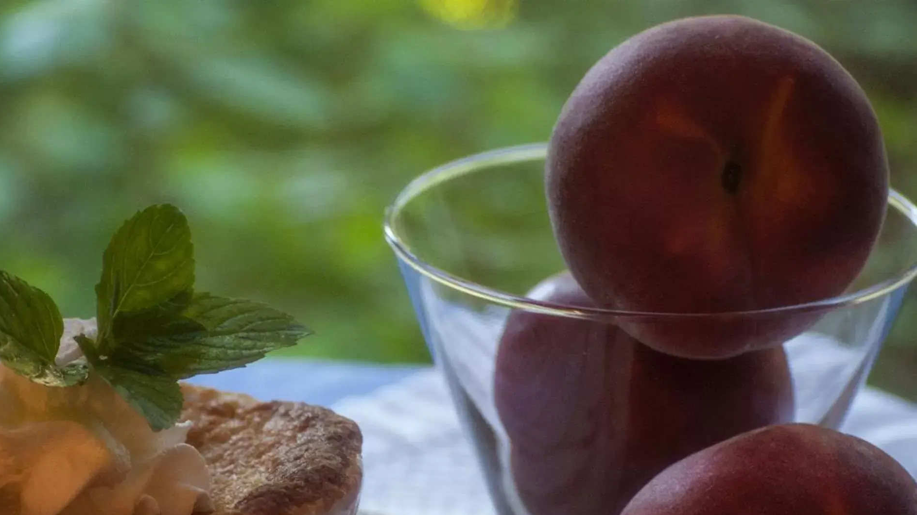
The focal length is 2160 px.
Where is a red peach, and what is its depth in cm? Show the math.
Location: (717, 181)
Opposite edges: (555, 229), (880, 134)
Size in the image = √((880 − 555)² + (229 − 134)²) = 339 px
Real size ≈ 6.3 cm
Distance from the camera = focal length × real size / size in the image = 2160 × 6.3 / 339 = 40.1 cm
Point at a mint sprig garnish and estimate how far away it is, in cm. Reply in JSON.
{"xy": [130, 320], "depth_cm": 37.3}
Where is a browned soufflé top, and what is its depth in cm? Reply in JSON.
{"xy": [223, 433], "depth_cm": 41.0}
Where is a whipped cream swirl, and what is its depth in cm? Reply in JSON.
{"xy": [42, 449], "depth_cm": 36.1}
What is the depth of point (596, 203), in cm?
40.5
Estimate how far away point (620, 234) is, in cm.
40.2
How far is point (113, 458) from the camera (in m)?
0.361
